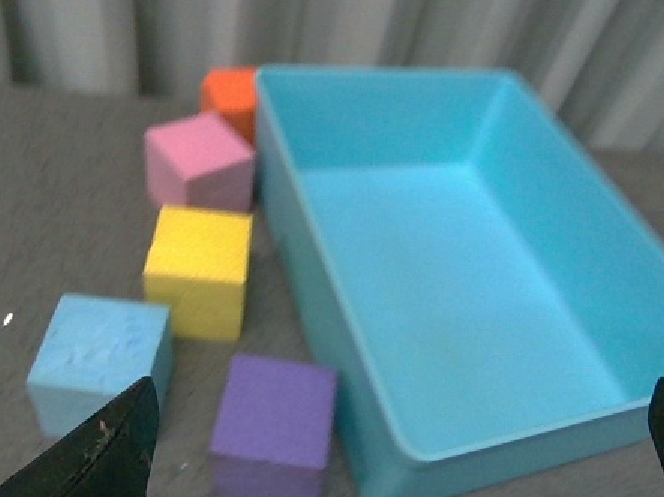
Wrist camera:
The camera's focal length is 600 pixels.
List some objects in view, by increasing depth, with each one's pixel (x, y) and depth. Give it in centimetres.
light blue cube: [93, 348]; 31.2 cm
yellow cube: [197, 265]; 35.4 cm
pink block: [200, 160]; 42.6 cm
orange block: [231, 93]; 49.9 cm

